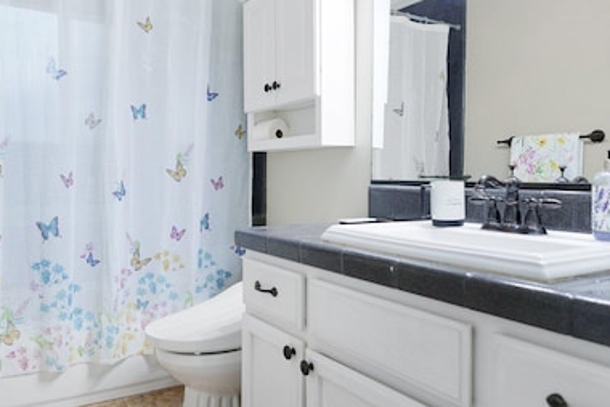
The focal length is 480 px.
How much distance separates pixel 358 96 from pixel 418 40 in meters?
0.33

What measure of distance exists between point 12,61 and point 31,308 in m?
1.04

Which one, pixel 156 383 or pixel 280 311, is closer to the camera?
pixel 280 311

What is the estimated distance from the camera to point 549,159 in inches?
53.5

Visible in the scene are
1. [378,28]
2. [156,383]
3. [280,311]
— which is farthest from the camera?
[156,383]

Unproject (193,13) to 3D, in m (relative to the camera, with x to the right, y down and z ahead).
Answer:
(-0.55, -0.93, 2.25)

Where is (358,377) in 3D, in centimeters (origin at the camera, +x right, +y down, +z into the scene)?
(11, 38, 111)

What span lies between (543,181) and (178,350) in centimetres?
125

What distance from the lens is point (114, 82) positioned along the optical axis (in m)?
2.02

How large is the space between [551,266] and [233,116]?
1.84m

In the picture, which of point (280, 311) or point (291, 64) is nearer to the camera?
point (280, 311)

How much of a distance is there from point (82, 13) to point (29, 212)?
2.93 ft

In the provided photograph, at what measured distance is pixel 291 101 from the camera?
6.49ft

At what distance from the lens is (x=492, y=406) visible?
34.2 inches

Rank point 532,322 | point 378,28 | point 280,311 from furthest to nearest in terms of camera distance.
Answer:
point 378,28 → point 280,311 → point 532,322

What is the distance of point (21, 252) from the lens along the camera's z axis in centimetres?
190

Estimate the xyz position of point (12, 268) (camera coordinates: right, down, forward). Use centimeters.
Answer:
(-122, 27, 188)

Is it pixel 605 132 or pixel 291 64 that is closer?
pixel 605 132

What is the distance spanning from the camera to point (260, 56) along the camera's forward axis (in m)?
2.12

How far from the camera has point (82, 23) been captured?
196 cm

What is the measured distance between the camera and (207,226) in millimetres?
2374

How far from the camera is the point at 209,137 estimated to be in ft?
7.74

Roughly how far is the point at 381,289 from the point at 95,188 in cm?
149
